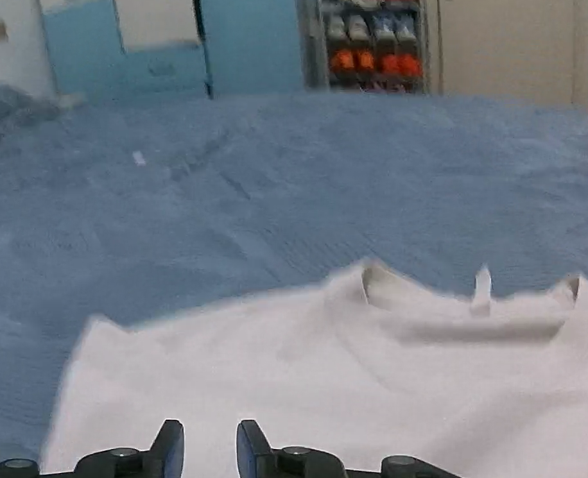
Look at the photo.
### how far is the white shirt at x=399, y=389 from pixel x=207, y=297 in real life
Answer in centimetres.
17.0 centimetres.

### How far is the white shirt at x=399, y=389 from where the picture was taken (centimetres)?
25.5 centimetres.

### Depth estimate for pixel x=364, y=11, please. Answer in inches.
85.6 inches.

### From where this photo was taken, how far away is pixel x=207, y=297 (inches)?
14.3 inches.

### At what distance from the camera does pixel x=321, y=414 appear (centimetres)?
24.5 centimetres.

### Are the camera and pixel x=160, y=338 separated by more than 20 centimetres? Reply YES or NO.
YES.

